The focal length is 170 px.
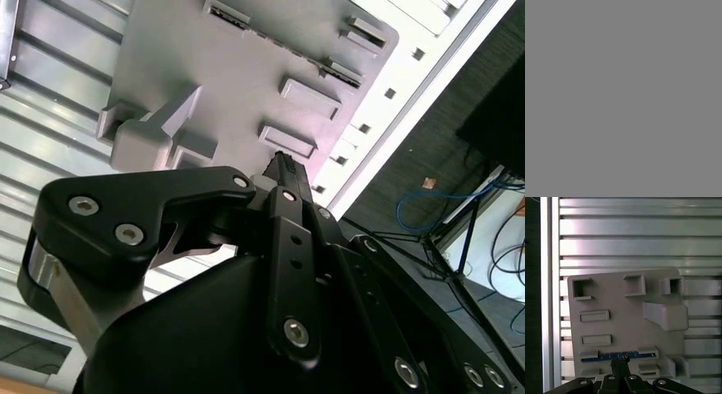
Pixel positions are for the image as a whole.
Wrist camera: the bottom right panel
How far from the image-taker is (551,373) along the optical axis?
0.320 m

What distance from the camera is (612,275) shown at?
12.78 inches

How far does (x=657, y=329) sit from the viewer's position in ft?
1.096

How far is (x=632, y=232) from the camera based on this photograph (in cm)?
33.6

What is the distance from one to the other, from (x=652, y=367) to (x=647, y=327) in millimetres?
74

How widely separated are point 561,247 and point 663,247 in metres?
0.200

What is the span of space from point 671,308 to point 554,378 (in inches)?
10.82

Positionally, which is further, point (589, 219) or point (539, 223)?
point (539, 223)

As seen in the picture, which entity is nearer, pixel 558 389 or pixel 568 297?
pixel 558 389

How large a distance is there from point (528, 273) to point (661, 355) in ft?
3.599

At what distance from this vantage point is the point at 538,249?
1.118 m

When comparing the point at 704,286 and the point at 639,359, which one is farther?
the point at 704,286

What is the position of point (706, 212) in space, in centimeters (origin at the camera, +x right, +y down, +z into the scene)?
(16.3, -16.4, 35.0)

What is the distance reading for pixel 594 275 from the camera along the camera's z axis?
0.322 meters

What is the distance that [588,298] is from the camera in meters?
0.282

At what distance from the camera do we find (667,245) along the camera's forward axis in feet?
1.124

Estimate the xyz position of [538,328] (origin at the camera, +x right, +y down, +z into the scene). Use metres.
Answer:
(-0.585, 0.227, 1.108)
